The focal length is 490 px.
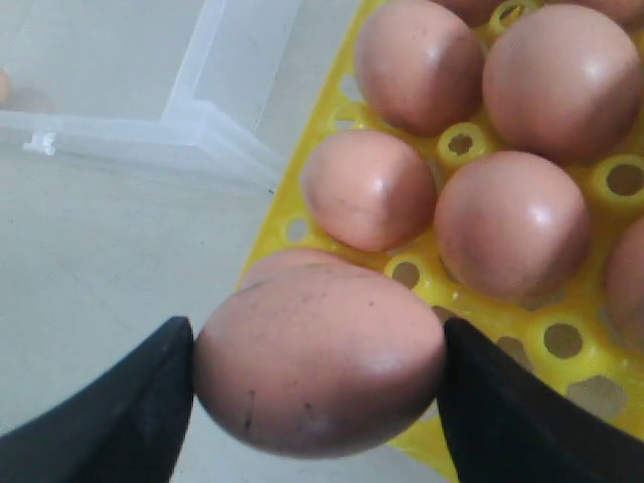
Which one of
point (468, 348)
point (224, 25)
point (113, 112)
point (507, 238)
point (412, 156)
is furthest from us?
point (113, 112)

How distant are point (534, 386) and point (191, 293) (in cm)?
20.5

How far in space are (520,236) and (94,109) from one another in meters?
0.324

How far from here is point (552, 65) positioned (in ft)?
0.439

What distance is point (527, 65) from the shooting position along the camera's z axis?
138 millimetres

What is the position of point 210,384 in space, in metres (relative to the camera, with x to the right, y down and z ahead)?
(-0.022, 0.032, 0.099)

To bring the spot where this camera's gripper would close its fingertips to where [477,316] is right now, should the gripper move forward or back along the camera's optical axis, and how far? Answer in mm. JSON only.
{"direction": "forward", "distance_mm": 31}

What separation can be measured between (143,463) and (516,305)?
10.5cm

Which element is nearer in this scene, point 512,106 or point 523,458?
point 523,458

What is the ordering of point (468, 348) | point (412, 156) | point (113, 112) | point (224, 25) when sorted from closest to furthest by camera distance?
point (468, 348)
point (412, 156)
point (224, 25)
point (113, 112)

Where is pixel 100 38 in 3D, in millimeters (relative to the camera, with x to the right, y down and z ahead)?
(-167, -138, 380)

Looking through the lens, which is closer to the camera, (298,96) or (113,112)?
(298,96)

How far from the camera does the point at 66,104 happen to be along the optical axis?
0.377m

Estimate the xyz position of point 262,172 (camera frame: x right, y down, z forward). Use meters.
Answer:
(-0.028, -0.023, 0.239)

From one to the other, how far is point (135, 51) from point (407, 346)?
1.077ft

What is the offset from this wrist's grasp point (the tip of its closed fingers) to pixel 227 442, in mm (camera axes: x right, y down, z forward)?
(-41, 68, 106)

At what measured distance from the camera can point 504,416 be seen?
83 millimetres

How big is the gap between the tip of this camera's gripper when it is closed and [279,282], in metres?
0.025

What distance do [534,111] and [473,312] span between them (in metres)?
0.061

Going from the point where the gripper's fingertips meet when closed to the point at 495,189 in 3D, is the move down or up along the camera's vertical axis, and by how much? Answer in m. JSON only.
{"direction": "up", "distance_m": 0.040}

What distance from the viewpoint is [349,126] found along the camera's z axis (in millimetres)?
199

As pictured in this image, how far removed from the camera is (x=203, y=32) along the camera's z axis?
22.3 centimetres

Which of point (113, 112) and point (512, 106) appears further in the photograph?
point (113, 112)

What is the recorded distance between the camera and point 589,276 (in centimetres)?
13.8

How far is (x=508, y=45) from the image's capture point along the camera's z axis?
144 mm

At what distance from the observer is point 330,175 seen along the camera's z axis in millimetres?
159

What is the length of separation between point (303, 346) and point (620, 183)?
10.4 centimetres
